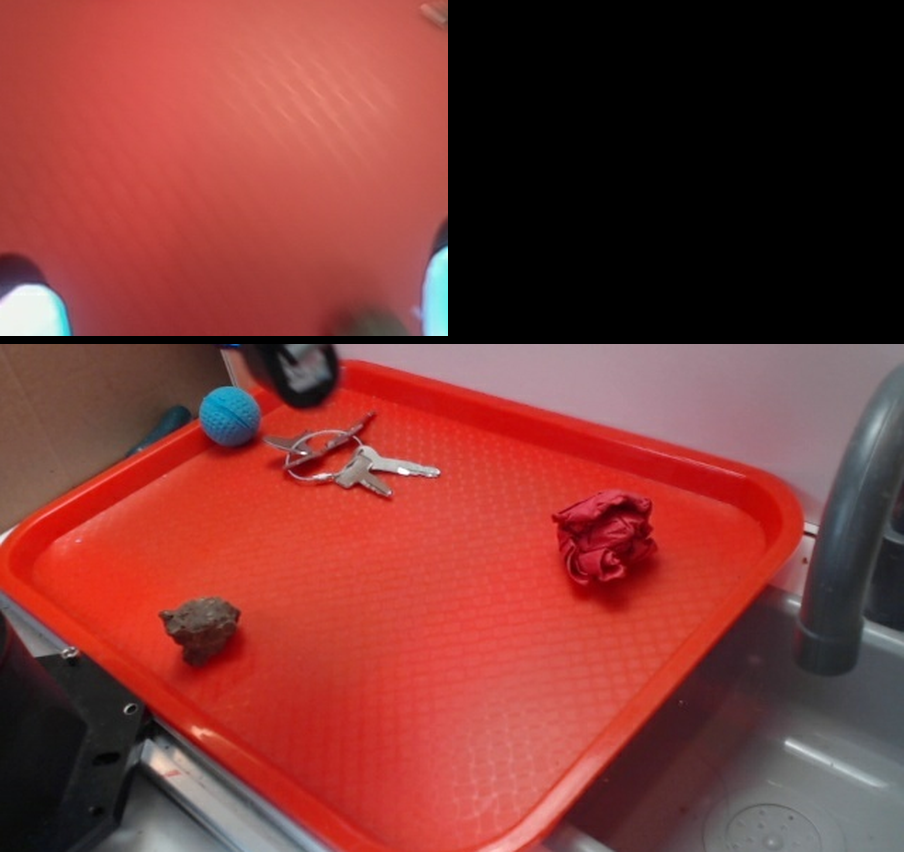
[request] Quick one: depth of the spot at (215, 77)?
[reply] 21.6 cm
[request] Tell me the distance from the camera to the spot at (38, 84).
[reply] 21.9 cm
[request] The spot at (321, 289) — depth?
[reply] 21.3 cm
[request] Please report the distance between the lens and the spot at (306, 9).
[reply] 21.4 cm
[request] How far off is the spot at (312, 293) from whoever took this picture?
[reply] 21.3 cm
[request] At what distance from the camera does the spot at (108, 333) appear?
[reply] 21.6 cm
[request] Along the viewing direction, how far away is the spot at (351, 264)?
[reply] 21.3 cm
